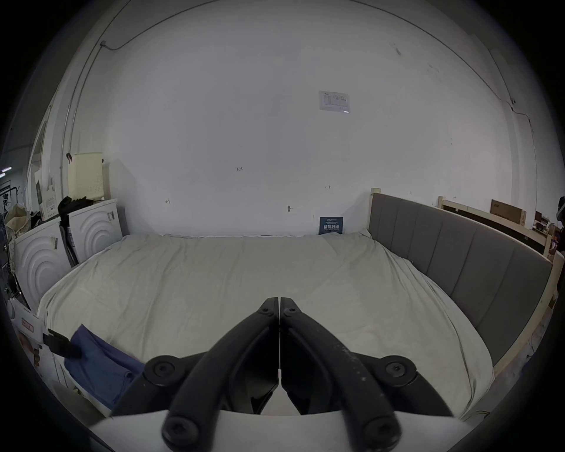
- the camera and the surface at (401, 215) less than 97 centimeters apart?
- yes
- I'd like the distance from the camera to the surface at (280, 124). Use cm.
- Close to 100.8 centimeters.
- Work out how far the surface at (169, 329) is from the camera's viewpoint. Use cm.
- Looks like 35.2 centimeters.
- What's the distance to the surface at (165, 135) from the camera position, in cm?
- I'd say 100.2 centimeters.
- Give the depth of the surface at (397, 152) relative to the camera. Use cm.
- About 103.7 centimeters from the camera.
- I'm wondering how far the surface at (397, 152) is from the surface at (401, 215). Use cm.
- approx 69.0 centimeters
